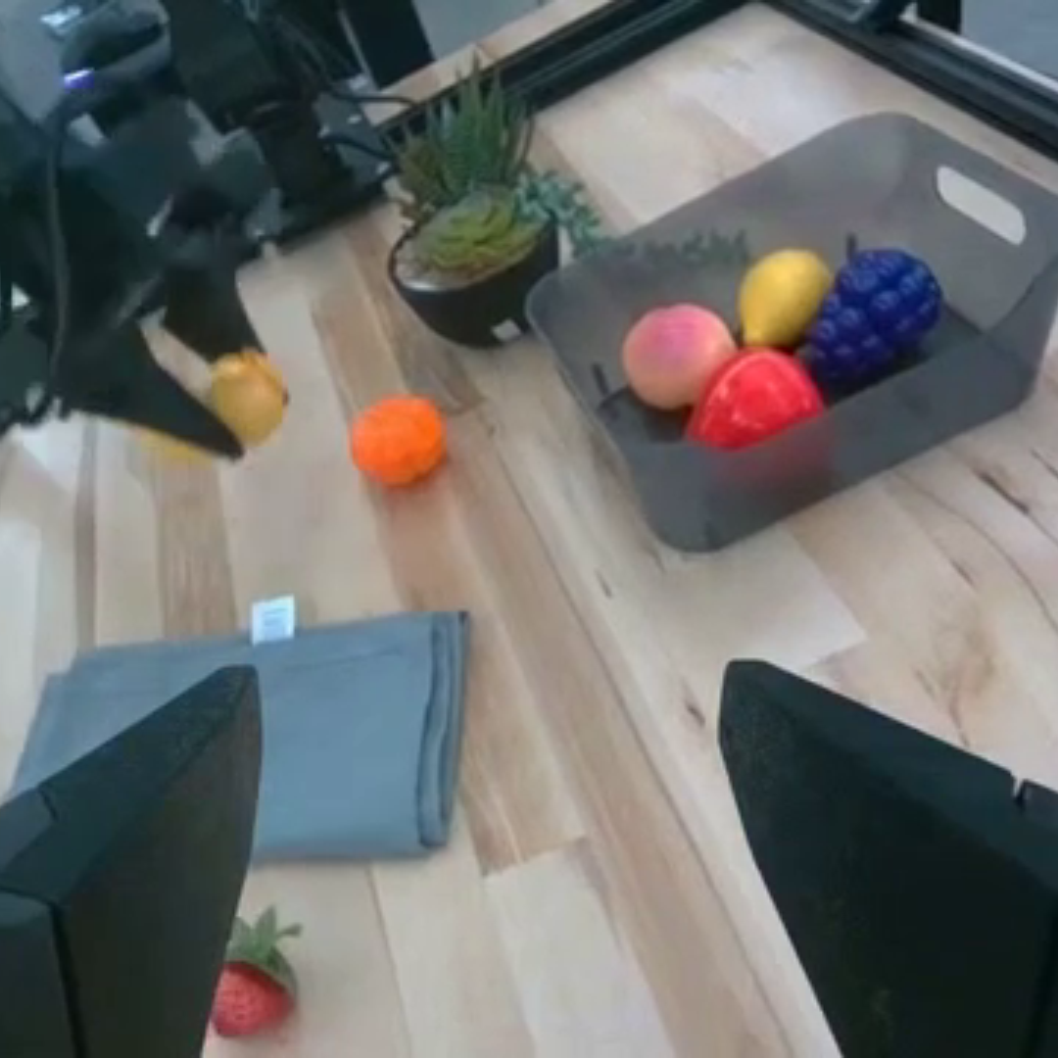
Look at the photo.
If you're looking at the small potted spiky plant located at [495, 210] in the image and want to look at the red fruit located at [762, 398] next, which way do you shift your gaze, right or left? right
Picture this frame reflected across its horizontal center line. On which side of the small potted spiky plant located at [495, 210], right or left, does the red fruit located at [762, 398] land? right
